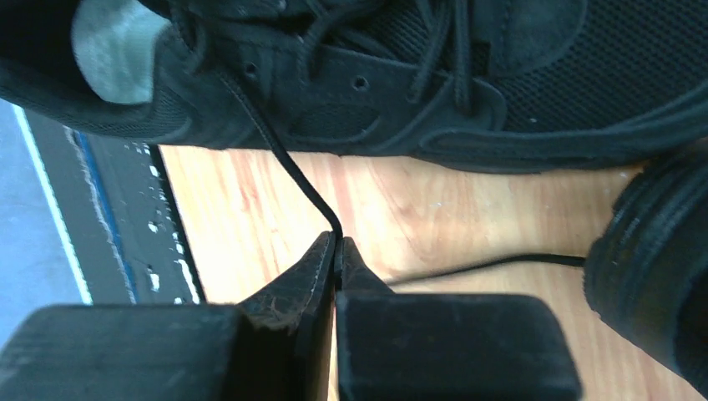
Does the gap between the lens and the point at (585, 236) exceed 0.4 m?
no
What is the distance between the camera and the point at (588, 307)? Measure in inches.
roughly 6.7 in
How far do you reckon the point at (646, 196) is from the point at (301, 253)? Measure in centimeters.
roughly 16.9 cm
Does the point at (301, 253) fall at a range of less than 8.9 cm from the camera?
no
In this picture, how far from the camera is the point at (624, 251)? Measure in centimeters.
roughly 12.3 cm
